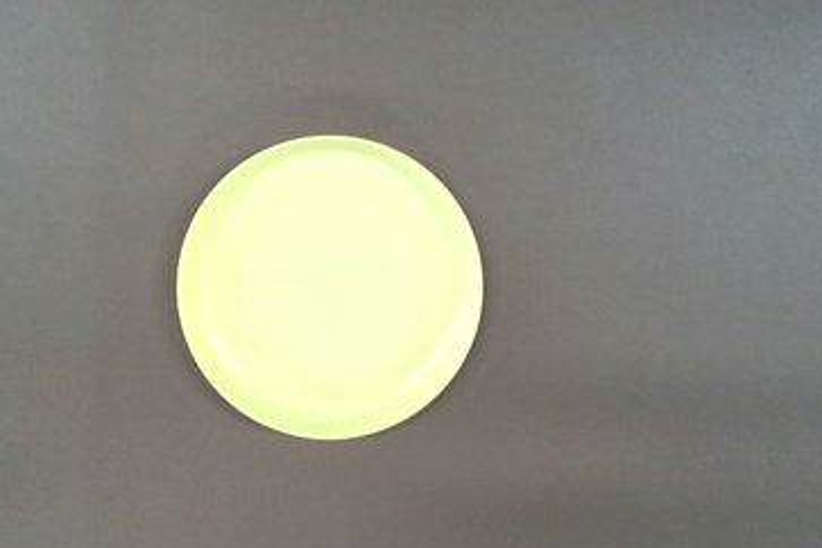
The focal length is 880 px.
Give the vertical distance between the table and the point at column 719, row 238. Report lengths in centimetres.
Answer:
0.0
